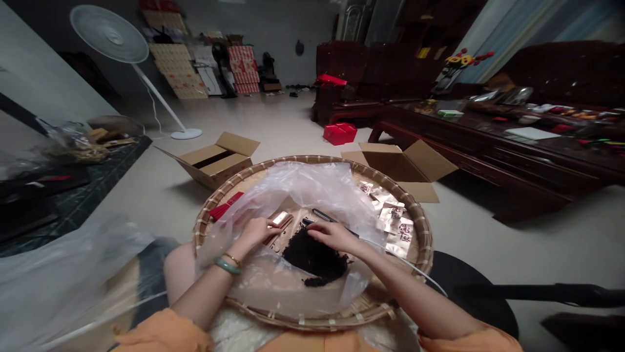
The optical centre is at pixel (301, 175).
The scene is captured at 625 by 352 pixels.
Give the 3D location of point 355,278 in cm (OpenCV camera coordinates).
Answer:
(10.9, 27.5, 30.7)

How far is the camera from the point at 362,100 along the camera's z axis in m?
1.900

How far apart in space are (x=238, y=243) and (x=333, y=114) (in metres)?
1.918

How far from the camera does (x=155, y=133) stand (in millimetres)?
1905

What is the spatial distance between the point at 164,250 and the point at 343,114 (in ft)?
7.023

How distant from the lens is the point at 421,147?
957mm

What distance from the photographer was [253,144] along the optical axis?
1.009 meters

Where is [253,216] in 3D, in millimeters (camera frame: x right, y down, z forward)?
(-143, 159, 454)

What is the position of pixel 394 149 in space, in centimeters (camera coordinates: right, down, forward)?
(73.2, -27.3, 119.9)

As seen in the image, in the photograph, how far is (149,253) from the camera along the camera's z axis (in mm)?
581

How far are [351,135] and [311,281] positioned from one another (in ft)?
5.654

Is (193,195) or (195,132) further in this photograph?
(195,132)

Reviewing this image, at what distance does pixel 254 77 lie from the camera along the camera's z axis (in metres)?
4.008

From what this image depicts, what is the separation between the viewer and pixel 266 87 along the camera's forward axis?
13.908 feet

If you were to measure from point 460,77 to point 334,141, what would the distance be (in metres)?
2.379

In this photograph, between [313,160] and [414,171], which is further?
[414,171]

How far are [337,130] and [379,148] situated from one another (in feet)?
2.006

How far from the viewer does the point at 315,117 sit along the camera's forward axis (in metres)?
2.368

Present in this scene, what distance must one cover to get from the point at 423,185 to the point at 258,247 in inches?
36.29

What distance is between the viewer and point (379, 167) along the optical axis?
1156mm

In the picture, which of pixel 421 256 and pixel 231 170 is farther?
pixel 231 170

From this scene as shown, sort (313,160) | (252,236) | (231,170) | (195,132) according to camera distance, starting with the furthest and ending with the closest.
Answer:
(195,132), (231,170), (313,160), (252,236)

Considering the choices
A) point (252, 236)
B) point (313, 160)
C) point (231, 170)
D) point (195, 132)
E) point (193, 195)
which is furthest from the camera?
point (195, 132)
